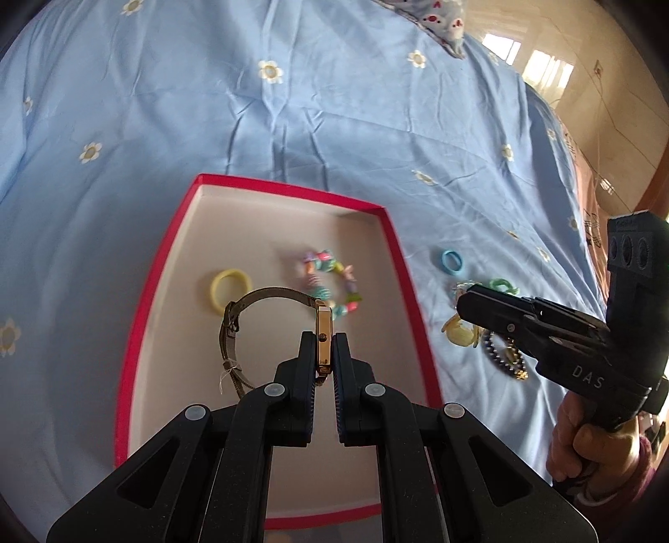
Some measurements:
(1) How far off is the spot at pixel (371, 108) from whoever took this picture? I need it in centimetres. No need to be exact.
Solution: 40 centimetres
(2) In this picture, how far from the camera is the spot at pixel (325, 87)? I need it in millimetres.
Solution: 366 millimetres
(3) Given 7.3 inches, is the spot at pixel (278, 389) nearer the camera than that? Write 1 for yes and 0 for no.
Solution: 1
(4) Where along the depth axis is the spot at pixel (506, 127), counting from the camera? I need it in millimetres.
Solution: 464 millimetres
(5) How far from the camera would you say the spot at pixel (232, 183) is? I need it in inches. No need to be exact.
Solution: 10 inches
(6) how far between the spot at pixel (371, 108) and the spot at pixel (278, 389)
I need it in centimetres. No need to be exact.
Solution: 49 centimetres
